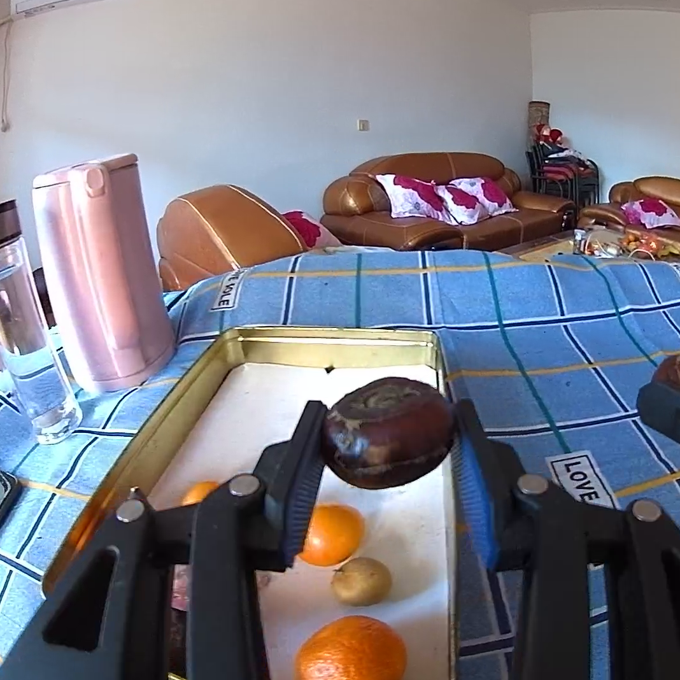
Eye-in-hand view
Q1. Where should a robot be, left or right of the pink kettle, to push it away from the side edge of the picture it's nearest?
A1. Left

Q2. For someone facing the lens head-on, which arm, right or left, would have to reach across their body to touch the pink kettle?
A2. Left

